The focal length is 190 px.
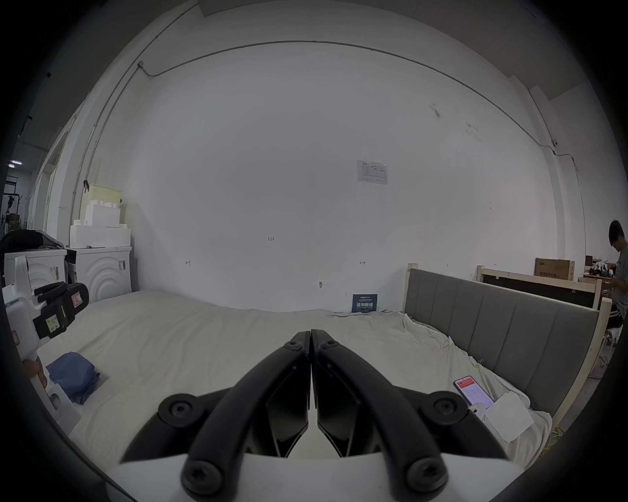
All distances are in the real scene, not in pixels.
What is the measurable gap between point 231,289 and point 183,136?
1.36 metres

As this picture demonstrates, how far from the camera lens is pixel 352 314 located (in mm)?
1104

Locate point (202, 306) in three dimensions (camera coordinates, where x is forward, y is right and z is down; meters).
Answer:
(1.027, -0.717, 0.350)

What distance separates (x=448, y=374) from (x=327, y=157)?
134.8 cm

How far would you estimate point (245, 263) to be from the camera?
3.857ft

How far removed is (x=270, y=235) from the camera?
1177 mm

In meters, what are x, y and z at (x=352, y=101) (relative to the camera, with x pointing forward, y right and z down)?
(1.162, 0.312, -1.218)

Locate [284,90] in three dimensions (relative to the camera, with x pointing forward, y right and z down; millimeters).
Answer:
(1139, -248, -1333)

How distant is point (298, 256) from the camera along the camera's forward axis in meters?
1.19

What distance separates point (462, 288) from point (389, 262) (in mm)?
611

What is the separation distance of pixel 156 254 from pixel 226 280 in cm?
70.6

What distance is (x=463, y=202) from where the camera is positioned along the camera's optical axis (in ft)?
3.98

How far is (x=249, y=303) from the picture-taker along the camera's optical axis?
3.868 feet

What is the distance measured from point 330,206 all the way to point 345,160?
0.35 m

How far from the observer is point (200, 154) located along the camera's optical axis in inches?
44.92

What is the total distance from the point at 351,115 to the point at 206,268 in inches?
61.86

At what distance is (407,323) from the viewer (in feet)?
2.84

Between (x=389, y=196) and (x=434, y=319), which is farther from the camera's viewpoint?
(x=389, y=196)

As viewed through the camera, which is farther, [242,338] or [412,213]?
[412,213]

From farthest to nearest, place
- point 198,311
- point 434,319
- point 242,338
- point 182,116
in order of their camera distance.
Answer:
point 182,116
point 198,311
point 434,319
point 242,338

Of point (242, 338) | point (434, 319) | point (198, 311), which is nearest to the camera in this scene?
point (242, 338)

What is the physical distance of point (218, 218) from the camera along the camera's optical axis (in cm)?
116.3

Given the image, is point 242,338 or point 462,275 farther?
point 462,275
